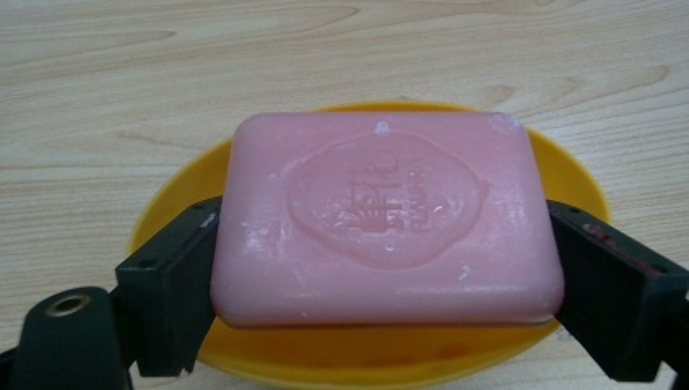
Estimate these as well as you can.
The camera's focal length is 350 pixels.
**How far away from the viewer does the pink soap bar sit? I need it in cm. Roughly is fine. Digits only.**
7

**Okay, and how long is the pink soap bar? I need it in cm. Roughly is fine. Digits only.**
7

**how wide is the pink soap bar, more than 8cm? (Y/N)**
N

